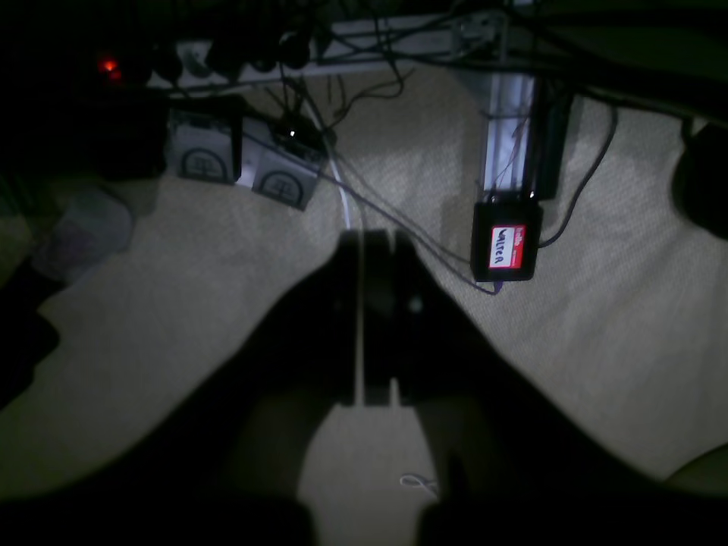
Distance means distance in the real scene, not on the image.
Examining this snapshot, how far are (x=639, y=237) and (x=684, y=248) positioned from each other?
0.251 ft

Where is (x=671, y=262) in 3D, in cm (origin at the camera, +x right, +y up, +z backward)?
(50.6, 1.8, -66.4)

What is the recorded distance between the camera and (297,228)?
2.008 feet

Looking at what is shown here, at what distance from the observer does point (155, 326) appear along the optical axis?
72.2 centimetres

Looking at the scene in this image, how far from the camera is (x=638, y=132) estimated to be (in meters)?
0.57

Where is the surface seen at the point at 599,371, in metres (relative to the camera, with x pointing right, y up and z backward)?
(0.461, -0.192, -0.792)

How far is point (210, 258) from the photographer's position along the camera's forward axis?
2.123ft

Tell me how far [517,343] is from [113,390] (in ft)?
2.60

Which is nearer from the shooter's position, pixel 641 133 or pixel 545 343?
pixel 641 133

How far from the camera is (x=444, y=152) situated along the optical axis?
59.9 cm

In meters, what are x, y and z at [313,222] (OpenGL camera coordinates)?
(-0.073, 0.074, -0.607)

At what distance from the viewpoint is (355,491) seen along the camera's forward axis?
854 millimetres

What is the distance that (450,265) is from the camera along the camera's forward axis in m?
0.70

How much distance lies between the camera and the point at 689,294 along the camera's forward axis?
68.8 cm

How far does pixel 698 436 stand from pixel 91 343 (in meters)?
1.23

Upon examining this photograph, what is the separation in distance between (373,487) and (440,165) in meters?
0.65

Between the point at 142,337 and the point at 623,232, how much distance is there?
83.2 centimetres

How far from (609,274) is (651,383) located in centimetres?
28.3

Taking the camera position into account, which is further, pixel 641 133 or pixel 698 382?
pixel 698 382

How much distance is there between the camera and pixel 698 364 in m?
0.76
